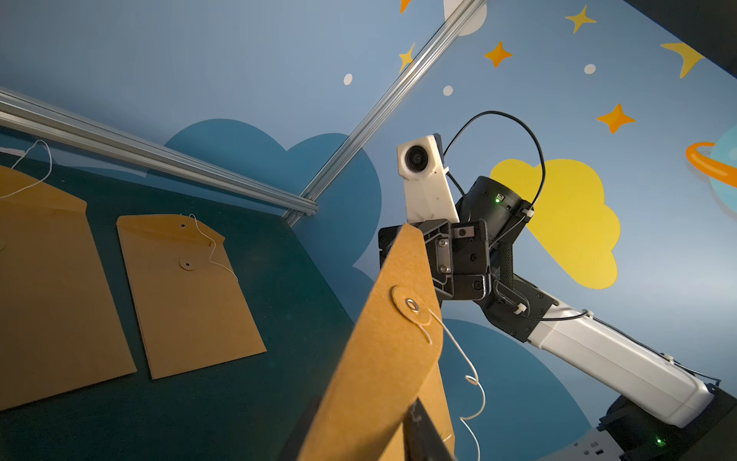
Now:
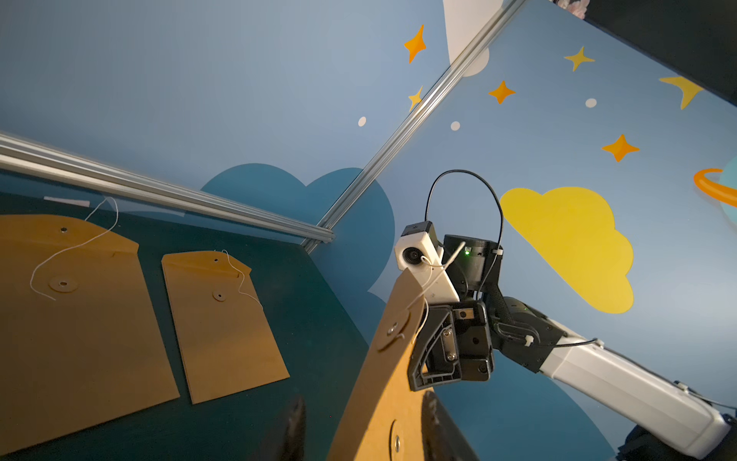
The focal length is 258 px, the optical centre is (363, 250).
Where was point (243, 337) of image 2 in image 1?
[215, 308]
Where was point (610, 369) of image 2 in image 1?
[601, 339]
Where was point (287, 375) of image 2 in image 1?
[263, 349]
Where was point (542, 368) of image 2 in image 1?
[531, 337]
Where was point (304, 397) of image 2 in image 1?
[282, 372]
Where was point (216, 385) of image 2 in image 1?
[181, 359]
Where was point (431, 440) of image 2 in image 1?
on the gripper
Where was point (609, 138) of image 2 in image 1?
[605, 108]
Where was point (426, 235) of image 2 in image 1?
moved
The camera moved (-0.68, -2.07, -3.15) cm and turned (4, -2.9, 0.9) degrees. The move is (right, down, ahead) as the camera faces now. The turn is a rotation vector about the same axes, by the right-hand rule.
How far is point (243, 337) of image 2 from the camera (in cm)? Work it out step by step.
Same point in image 1: (215, 308)
Lens distortion: small
Without the rotation = (215, 308) rotated by (-4, 2.9, -0.9) degrees = (230, 328)
Shift in x = 230 - 243 = -13 px
Pixels from centre = 230 - 363 = -133 px
Depth = (focal length · move right - pixels from centre · move ahead) / shift = (258 · (-0.68) - (-133) · (-3.15)) / (-13) = (-175.44 - 418.95) / (-13) = -594.39 / (-13) = 45.7 cm
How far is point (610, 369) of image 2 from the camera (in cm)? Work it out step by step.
Same point in image 1: (601, 339)
Lens distortion: small, but non-square pixels can throw off triangulation
Depth ≈ 28.4 cm
